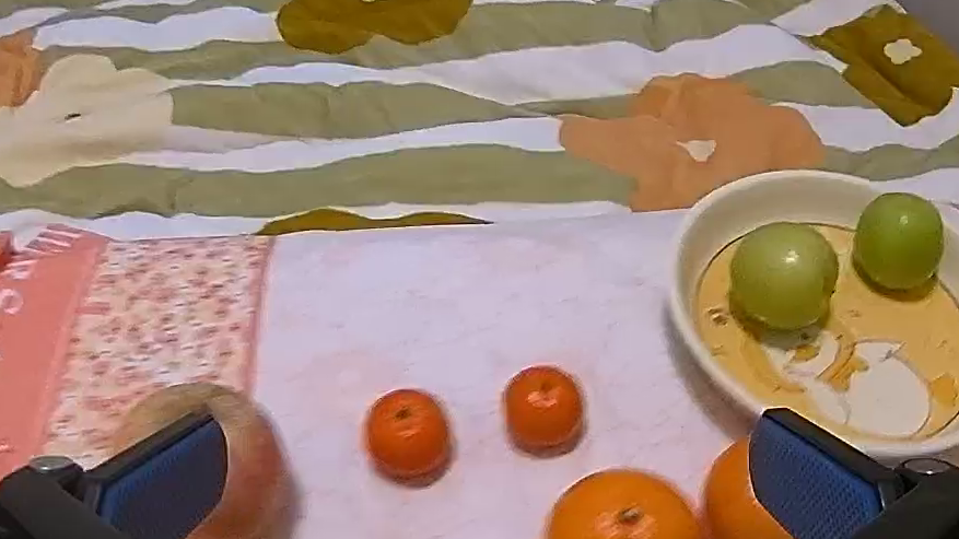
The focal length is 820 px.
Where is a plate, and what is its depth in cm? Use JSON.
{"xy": [905, 375], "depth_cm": 37.5}
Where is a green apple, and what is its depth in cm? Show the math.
Position in the image: (784, 267)
Edge pixels: (784, 222), (784, 329)
Apparent size = 329 - 222 = 107 px
True size ≈ 5.3 cm
Distance from the camera = focal length · true size / apparent size = 820 · 5.3 / 107 = 40.6 cm
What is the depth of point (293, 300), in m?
0.43
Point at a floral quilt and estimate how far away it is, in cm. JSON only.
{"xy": [651, 49], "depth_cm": 92.5}
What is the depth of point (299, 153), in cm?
82.5
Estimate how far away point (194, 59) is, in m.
0.94
